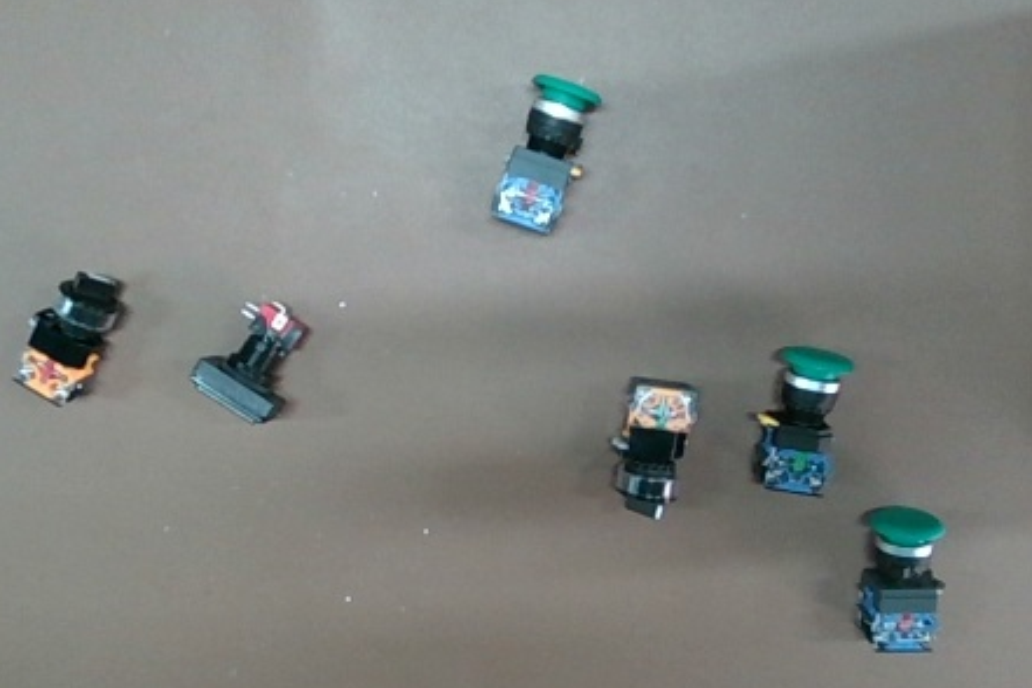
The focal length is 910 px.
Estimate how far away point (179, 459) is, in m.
0.557
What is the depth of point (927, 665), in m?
0.542
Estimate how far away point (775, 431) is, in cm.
49.6
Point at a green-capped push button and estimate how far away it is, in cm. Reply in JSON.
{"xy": [820, 363], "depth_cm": 48.3}
